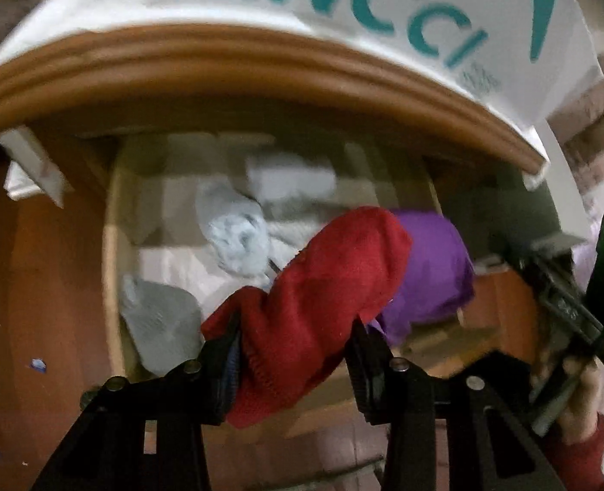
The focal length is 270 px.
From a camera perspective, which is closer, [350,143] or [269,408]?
[269,408]

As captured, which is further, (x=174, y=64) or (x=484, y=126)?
(x=484, y=126)

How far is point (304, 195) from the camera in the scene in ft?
0.895

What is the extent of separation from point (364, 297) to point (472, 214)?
378 mm

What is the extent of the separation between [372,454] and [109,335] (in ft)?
2.178

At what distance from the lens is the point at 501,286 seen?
806 millimetres

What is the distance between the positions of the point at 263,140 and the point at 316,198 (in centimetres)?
10.9

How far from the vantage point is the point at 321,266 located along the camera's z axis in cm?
11.0

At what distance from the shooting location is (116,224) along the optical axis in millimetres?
189

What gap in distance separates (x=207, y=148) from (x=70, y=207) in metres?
0.425

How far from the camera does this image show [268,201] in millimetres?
261

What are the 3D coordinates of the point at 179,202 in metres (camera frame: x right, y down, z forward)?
(-0.131, -0.046, 0.262)

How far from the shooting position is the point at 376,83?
98mm

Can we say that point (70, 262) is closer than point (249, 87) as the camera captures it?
No

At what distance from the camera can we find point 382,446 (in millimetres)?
517

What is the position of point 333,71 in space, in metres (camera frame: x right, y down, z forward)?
(0.013, -0.070, 0.091)

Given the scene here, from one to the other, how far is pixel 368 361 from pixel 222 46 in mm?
121

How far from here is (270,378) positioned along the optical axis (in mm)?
93

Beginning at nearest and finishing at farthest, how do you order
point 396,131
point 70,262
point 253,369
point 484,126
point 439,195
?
point 253,369
point 484,126
point 396,131
point 439,195
point 70,262

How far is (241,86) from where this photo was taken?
0.086 m

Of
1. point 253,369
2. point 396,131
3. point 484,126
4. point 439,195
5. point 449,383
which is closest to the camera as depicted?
point 449,383

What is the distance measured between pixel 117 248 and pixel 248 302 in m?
0.158

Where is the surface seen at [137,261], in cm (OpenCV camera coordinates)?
(-16.7, 1.6, 23.1)
